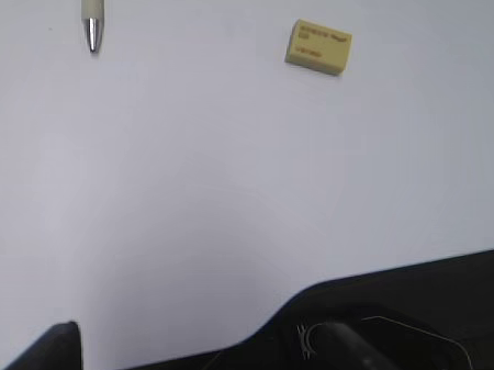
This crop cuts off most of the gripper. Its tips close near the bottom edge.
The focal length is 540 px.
To reach the eraser at pixel (318, 47), the hand has to go right.
The TCP, moving up or down in the tool frame to center on the eraser at pixel (318, 47), needs to go five centimetres up.
In the gripper's forward direction, the gap from the tips to the eraser at pixel (318, 47) measures twenty-one centimetres.
